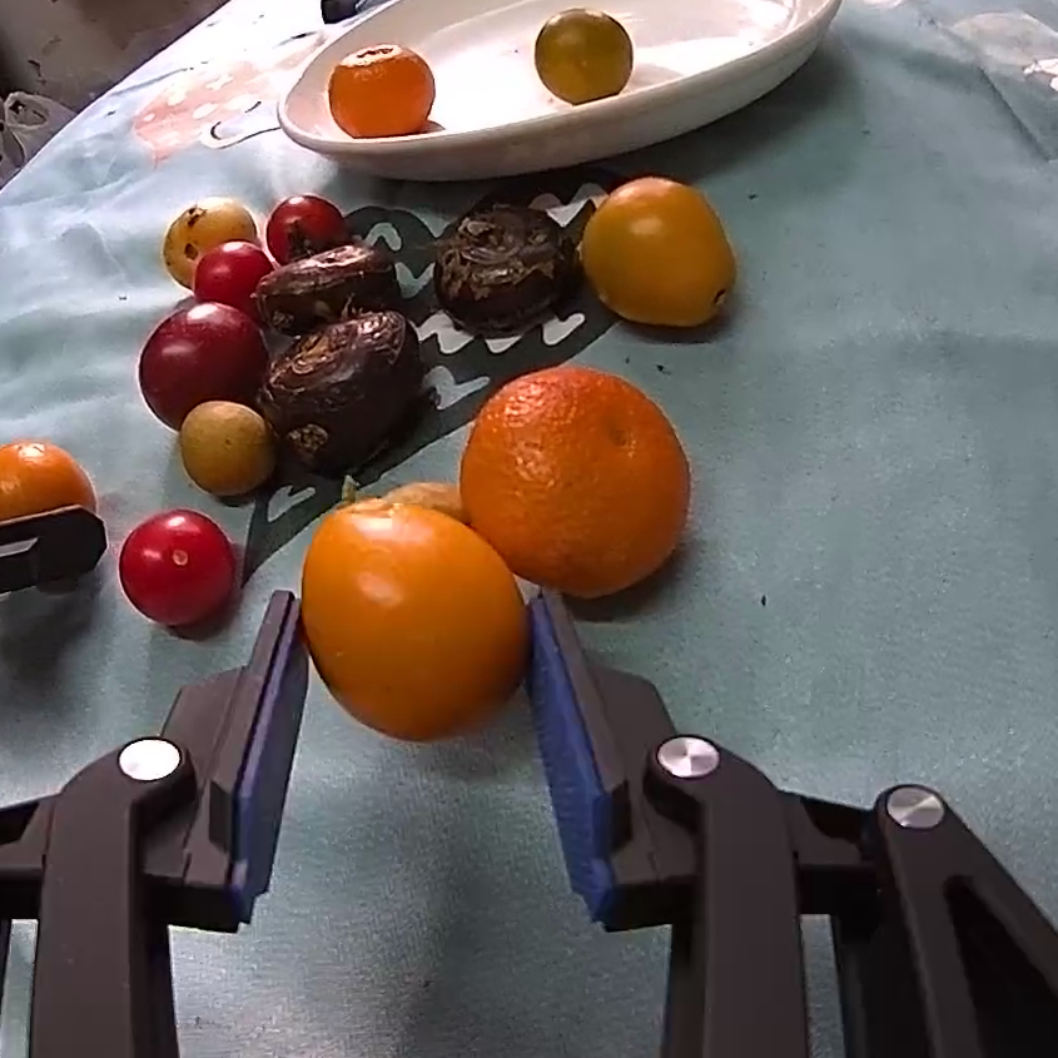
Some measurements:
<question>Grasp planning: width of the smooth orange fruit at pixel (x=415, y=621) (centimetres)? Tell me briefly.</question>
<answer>Probably around 3.3 cm.</answer>
